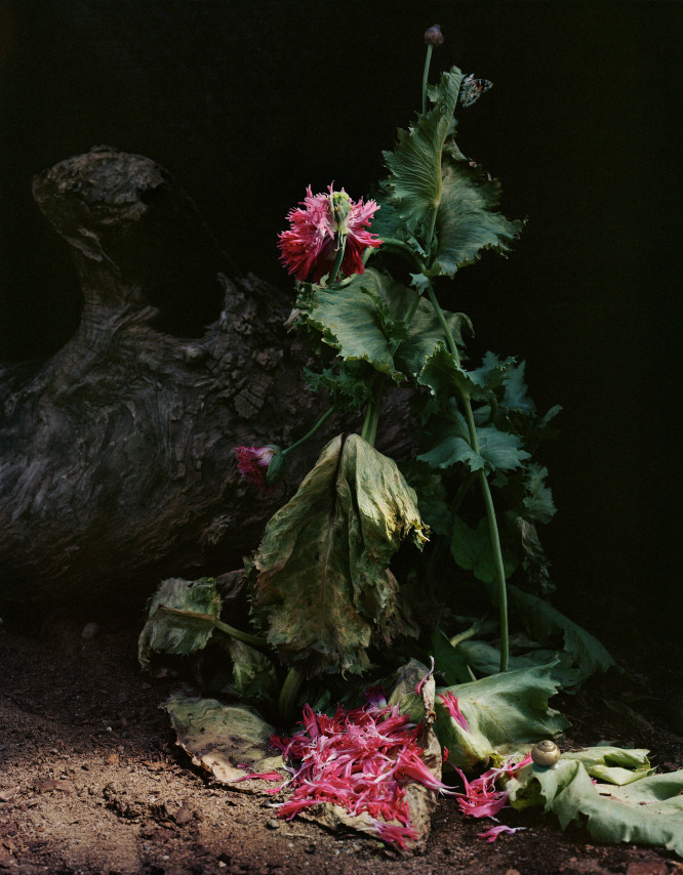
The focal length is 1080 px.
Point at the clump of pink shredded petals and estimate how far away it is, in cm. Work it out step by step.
Location: (357, 765)
Opposite edges: (271, 741), (449, 790)
Span in pixels = sqrt((449 - 271)^2 + (790 - 741)^2) = 185 px
Actual span ≈ 15.6 cm
Depth = focal length * actual span / span in pixels = 1080 * 15.6 / 185 = 91.1 cm
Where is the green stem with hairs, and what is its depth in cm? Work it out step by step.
Location: (483, 488)
Opposite edges: (431, 288), (505, 669)
Span in pixels = sqrt((505 - 431)^2 + (669 - 288)^2) = 388 px
Actual span ≈ 36.0 cm
Depth = focal length * actual span / span in pixels = 1080 * 36.0 / 388 = 100.2 cm
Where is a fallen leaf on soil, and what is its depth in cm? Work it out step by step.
Location: (224, 739)
Opposite edges: (167, 700), (283, 780)
Span in pixels = sqrt((283 - 167)^2 + (780 - 700)^2) = 141 px
Actual span ≈ 12.7 cm
Depth = focal length * actual span / span in pixels = 1080 * 12.7 / 141 = 97.3 cm
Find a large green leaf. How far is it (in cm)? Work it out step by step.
Location: (335, 559)
Opposite edges: (305, 668), (368, 445)
Span in pixels = sqrt((368 - 305)^2 + (668 - 445)^2) = 232 px
Actual span ≈ 20.6 cm
Depth = focal length * actual span / span in pixels = 1080 * 20.6 / 232 = 95.9 cm
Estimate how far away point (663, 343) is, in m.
1.249
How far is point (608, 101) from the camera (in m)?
1.203
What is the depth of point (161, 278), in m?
1.175
